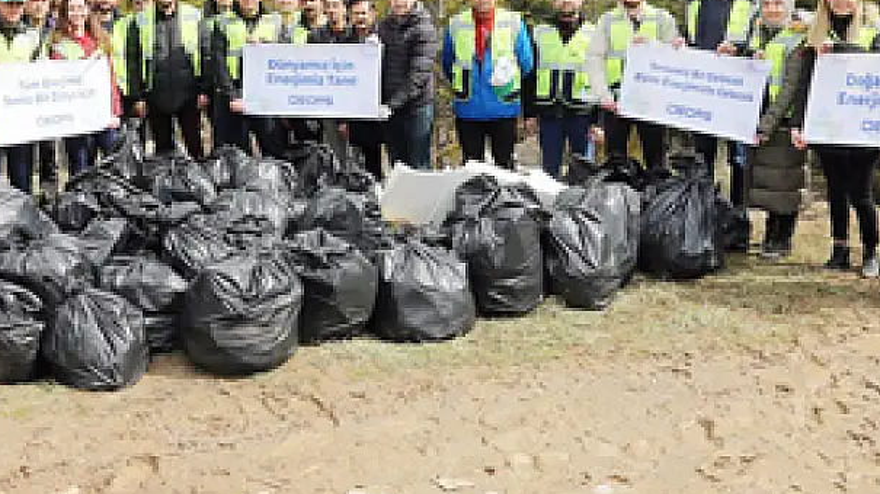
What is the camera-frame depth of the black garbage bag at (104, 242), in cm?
580.9
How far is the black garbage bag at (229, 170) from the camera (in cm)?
710.2
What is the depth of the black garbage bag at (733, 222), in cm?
702.0
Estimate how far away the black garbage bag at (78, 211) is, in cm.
631.2
